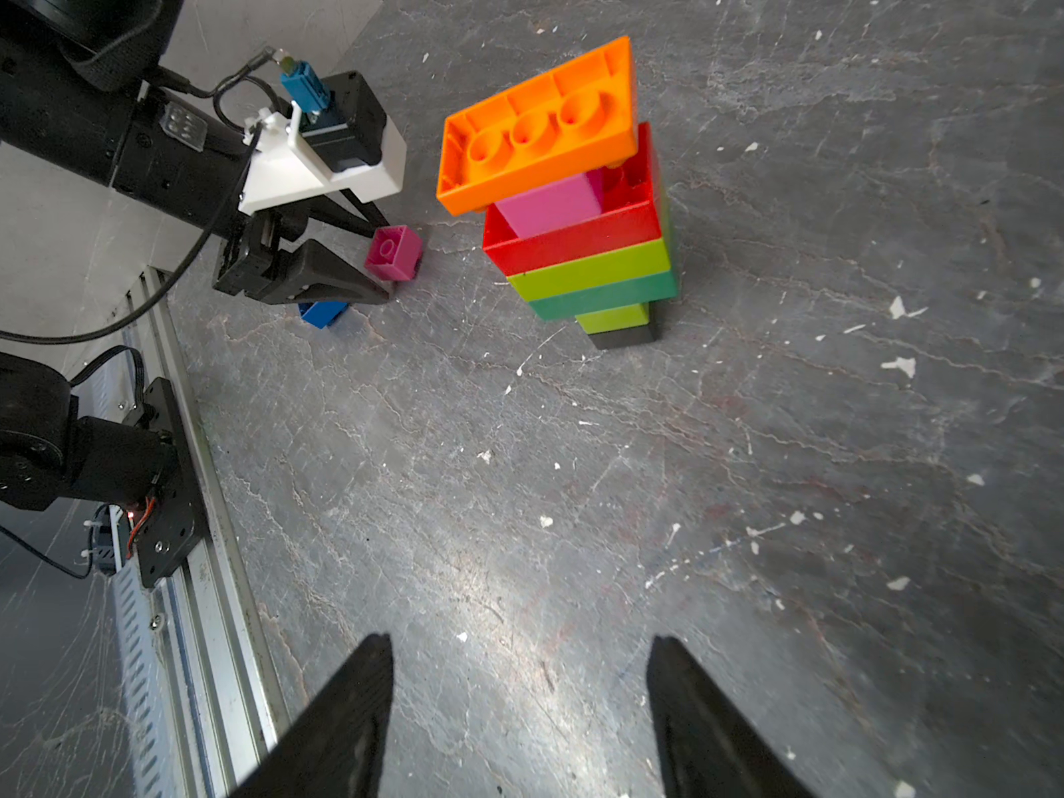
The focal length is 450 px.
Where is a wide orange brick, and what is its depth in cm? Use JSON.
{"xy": [540, 124], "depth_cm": 13.5}
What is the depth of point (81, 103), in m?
0.209
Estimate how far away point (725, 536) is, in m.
0.197
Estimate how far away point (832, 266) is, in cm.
20.9
